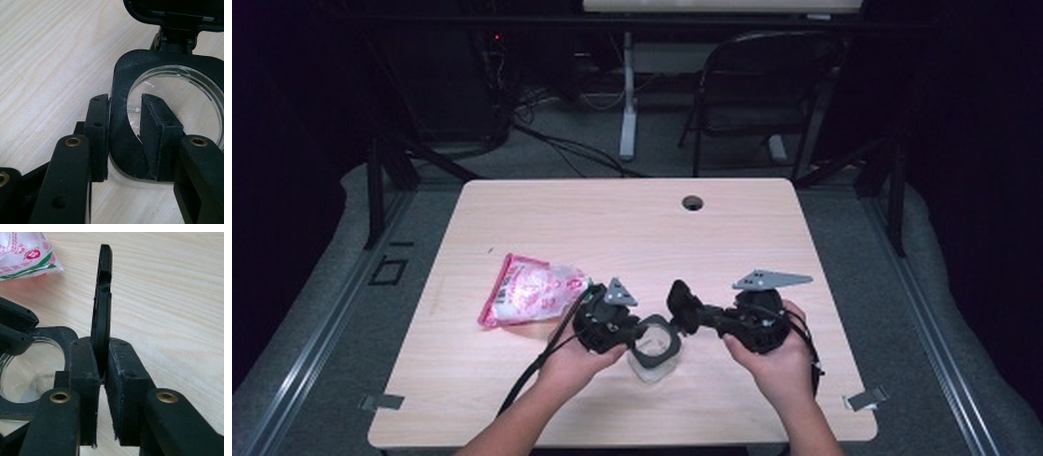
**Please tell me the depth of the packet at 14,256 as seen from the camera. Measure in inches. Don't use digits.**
twelve inches

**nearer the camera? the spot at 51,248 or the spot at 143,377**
the spot at 143,377

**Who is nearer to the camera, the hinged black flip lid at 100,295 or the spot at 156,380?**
the hinged black flip lid at 100,295

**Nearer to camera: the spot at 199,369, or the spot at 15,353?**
the spot at 15,353

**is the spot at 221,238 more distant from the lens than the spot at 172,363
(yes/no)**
yes

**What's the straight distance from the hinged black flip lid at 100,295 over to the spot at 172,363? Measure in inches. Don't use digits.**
seven inches

